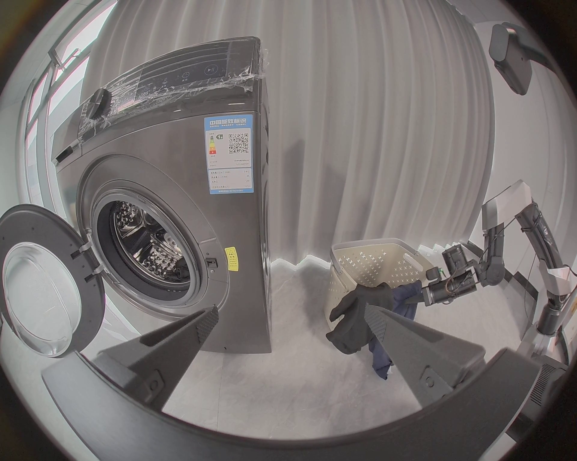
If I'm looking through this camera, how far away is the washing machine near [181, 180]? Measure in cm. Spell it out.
twenty centimetres
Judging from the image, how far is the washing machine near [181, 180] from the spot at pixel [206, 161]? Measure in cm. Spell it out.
five centimetres
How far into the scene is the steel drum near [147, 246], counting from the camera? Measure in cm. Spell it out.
fifty-one centimetres
